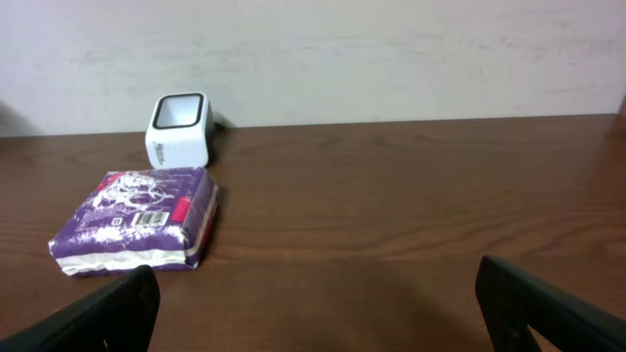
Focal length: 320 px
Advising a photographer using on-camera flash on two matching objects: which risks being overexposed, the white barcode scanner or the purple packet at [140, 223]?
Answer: The purple packet
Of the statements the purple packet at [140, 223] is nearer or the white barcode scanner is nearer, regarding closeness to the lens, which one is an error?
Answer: The white barcode scanner is nearer
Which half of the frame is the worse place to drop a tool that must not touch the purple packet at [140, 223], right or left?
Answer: Left
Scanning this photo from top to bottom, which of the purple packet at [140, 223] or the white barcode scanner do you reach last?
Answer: The purple packet
